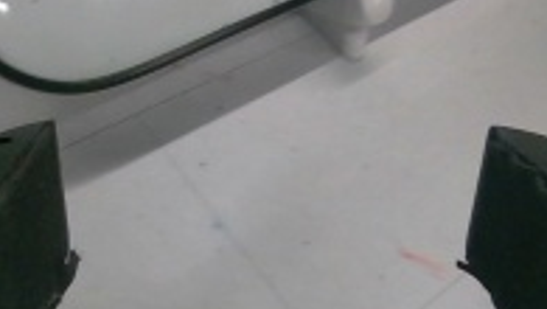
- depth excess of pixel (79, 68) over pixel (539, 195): 0.055m
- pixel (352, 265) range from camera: 0.166m
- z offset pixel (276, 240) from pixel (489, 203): 0.064m
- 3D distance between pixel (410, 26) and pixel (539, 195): 0.147m
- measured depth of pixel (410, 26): 0.227m
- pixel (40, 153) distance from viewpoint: 0.096m
